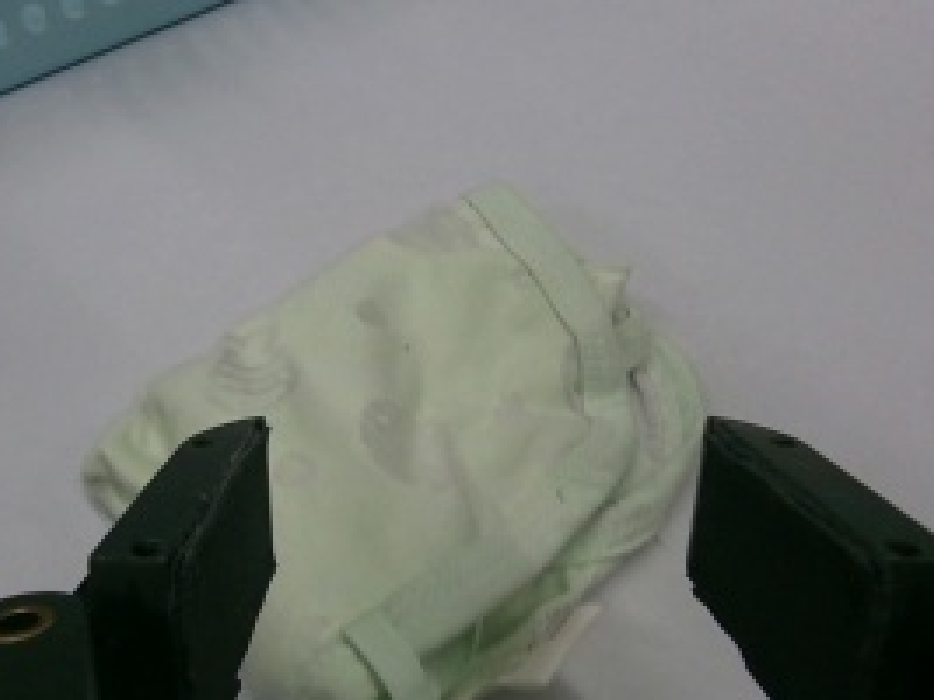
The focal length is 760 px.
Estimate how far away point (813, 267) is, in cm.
21.5
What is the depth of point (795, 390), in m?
0.189
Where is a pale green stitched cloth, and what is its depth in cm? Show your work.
Position in the image: (473, 397)
Opposite edges: (287, 297), (564, 636)
Span in pixels = sqrt((564 - 287)^2 + (636 - 297)^2) = 438 px
Real span ≈ 10.0 cm
Depth = focal length * real span / span in pixels = 760 * 10.0 / 438 = 17.4 cm
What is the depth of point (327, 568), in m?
0.143
